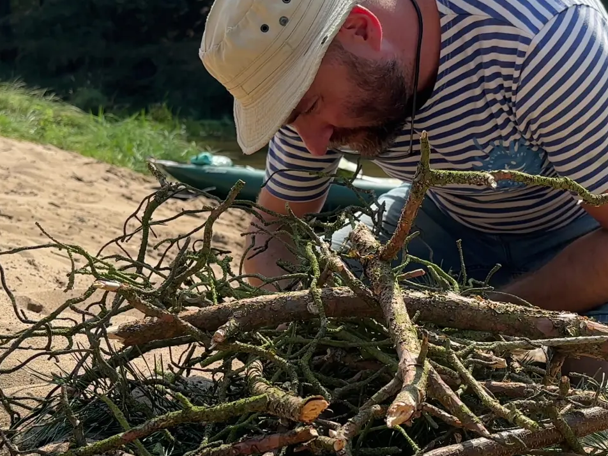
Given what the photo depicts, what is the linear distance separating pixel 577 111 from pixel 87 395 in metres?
1.23

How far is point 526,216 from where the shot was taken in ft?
9.57

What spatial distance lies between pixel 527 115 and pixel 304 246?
2.42 ft

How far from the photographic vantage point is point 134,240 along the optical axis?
485 cm

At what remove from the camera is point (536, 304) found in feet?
8.74

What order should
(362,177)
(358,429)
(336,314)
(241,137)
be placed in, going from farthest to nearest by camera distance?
(362,177), (241,137), (336,314), (358,429)

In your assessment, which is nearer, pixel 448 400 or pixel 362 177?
pixel 448 400

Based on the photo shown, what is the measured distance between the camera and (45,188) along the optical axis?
573 centimetres

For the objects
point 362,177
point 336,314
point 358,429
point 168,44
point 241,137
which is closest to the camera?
point 358,429

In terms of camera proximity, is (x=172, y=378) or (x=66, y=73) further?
(x=66, y=73)

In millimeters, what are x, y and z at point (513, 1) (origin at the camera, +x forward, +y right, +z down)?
(2473, 486, -524)

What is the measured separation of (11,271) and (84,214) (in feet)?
6.48

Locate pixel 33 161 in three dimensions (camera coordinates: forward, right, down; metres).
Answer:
(6.64, -1.66, -0.41)

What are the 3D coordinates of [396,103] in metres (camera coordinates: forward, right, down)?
(2.43, 0.21, -0.28)

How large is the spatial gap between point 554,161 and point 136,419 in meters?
1.14

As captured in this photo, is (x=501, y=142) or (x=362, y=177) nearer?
(x=501, y=142)

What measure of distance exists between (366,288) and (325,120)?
0.59 meters

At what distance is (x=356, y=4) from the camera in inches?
88.6

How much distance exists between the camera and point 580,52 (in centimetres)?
241

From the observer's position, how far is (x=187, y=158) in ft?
30.2

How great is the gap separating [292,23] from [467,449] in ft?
3.13

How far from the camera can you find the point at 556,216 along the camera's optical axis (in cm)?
293

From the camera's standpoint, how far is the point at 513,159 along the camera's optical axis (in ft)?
8.41
